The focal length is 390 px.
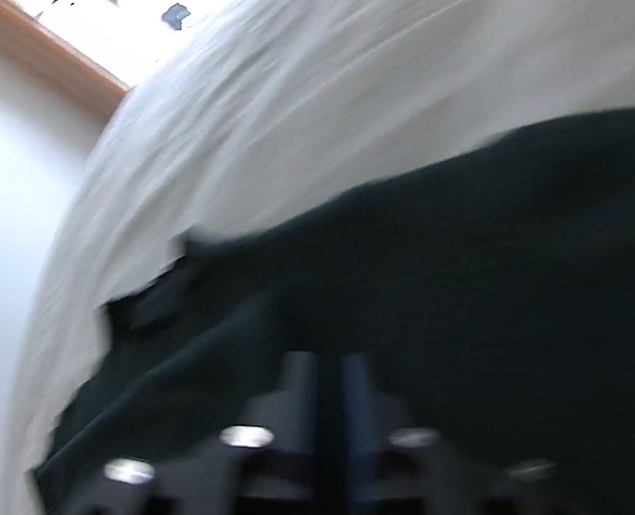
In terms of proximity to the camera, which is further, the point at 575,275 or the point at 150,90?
the point at 150,90

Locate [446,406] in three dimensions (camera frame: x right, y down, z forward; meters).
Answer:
(0.037, 0.043, 0.102)

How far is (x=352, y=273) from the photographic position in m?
0.142

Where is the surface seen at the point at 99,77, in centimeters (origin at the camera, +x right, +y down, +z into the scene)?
(-133.5, -109.9, 193.1)

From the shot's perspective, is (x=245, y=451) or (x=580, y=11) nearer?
(x=245, y=451)

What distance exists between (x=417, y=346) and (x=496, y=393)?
1.15 inches

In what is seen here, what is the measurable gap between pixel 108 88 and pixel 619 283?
257.5 centimetres

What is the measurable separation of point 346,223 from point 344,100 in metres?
0.092

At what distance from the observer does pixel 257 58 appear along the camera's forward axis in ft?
1.147

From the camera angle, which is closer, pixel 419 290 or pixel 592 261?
pixel 592 261

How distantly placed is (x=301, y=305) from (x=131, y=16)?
2817 millimetres

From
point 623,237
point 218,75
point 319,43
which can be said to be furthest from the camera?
point 218,75

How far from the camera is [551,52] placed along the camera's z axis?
5.05 inches

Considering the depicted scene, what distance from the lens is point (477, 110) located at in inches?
5.59

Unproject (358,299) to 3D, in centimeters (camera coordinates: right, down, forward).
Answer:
(1.4, 1.5, 13.5)

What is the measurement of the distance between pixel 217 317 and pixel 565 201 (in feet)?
0.498

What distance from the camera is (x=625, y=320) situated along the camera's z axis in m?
0.079

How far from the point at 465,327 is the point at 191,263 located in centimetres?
15.0

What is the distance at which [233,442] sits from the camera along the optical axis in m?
0.076

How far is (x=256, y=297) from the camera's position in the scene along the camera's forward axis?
0.540ft

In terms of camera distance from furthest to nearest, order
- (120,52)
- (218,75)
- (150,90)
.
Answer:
(120,52) → (150,90) → (218,75)

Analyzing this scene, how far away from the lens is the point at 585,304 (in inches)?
3.48

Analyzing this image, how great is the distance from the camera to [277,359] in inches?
5.57
